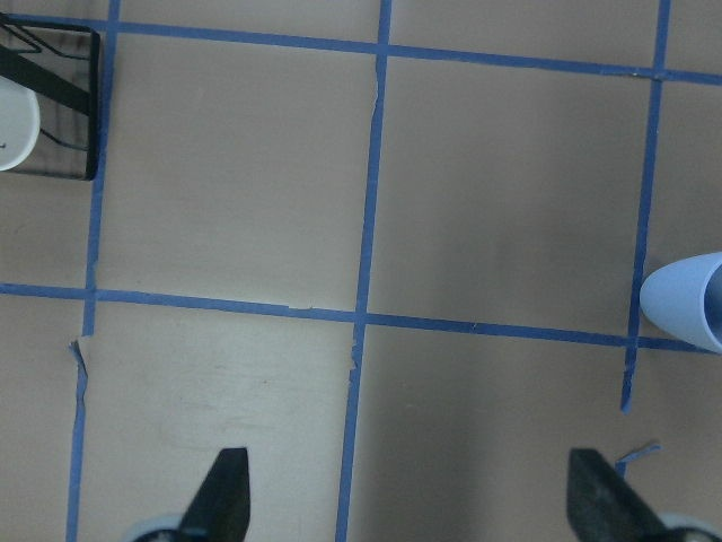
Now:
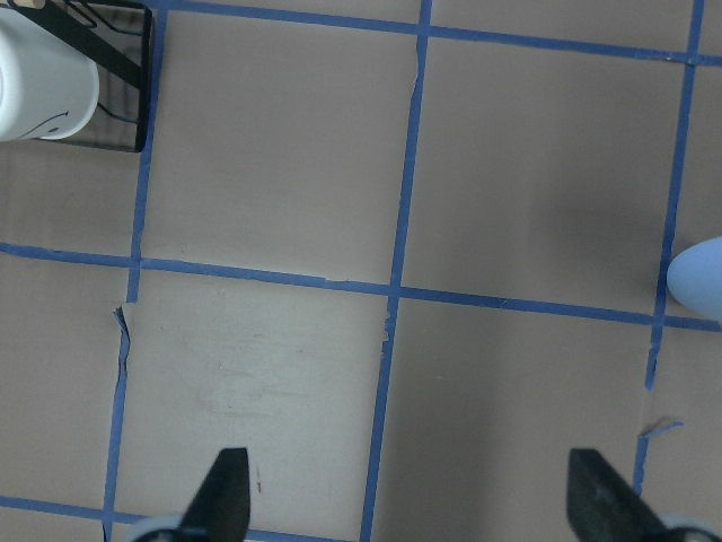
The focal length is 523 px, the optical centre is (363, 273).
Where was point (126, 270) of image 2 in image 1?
[81, 302]
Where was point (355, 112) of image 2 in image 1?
[316, 134]
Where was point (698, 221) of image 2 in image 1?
[670, 239]
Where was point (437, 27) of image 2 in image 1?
[396, 46]
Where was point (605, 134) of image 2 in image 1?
[572, 152]
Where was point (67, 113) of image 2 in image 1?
[4, 146]
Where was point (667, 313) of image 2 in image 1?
[640, 334]
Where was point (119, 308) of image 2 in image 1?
[74, 342]
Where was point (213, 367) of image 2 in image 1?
[174, 401]
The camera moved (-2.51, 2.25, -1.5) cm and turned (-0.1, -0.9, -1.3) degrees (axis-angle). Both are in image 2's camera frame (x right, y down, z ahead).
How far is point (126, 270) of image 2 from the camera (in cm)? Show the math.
Match in image 1: (81, 302)
Lens distortion: small
With the camera's turn undone = (81, 302) rotated by (0.1, 0.9, 1.3) degrees = (91, 295)
Disparity in x = 91 − 126 = -35 px
Pixels from centre = 91 − 363 = -272 px
Depth = (focal length × move right − pixels from centre × move ahead) / disparity = (523 × (-2.51) − (-272) × (-1.5)) / (-35) = (-1312.73 − 408) / (-35) = -1720.73 / (-35) = 49.2 cm
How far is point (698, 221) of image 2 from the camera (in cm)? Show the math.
Match in image 1: (670, 239)
Lens distortion: small
With the camera's turn undone = (670, 239) rotated by (0.1, 0.9, 1.3) degrees = (682, 245)
Disparity in y = 245 − 221 = 24 px
Pixels from centre = 245 − 273 = -28 px
Depth = (focal length × move down − pixels from centre × move ahead) / disparity = (523 × 2.25 − (-28) × (-1.5)) / 24 = (1176.75 − 42) / 24 = 1134.75 / 24 = 47.3 cm
